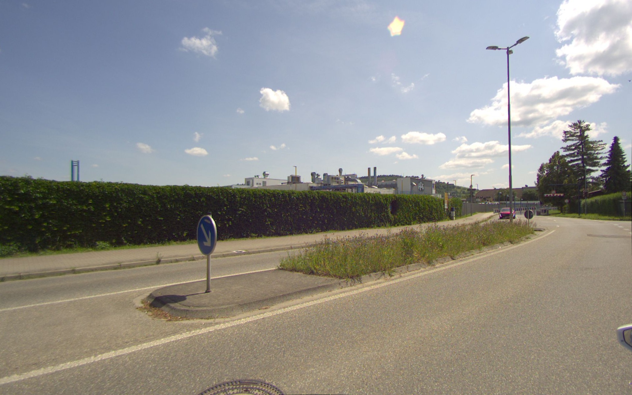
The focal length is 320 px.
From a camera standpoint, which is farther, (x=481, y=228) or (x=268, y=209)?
(x=268, y=209)

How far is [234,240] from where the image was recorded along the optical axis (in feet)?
46.0

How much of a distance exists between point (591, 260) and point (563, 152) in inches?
2999

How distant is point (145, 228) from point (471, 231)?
40.8 ft

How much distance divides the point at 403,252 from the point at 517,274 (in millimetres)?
2469

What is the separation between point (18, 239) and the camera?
10471mm

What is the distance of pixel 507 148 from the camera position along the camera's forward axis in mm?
18318

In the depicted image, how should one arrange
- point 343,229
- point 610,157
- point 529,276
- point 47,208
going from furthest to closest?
point 610,157, point 343,229, point 47,208, point 529,276

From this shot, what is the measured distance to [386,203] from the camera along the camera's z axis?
976 inches

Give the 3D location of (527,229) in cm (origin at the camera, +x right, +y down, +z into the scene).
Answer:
(1088, 148, 1691)

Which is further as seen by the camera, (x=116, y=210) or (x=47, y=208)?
(x=116, y=210)

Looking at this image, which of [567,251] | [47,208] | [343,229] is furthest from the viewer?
[343,229]

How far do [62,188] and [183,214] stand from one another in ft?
13.6

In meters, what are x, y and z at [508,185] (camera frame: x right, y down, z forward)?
(10.80, -0.81, 18.39)

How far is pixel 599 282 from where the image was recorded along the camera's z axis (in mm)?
6160

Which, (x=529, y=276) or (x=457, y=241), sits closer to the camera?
(x=529, y=276)

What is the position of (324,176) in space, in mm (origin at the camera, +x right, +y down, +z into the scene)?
(1301, -5126, 73097)

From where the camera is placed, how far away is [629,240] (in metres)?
14.1

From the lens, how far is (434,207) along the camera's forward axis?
3238 cm

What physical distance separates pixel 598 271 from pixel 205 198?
43.9 feet

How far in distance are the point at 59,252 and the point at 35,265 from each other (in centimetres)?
195

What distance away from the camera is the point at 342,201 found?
20516 millimetres

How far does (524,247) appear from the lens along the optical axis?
11444 millimetres
